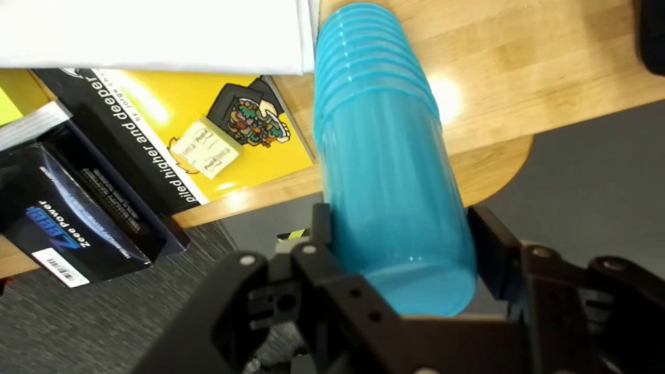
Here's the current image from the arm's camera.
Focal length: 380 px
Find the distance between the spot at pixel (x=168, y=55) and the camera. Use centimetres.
31.0
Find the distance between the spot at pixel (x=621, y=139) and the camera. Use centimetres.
133.6
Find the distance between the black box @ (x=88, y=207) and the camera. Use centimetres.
38.7
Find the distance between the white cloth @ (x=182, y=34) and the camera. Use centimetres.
30.1
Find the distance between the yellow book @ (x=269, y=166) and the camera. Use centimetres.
40.2
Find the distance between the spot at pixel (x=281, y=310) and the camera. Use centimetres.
11.6
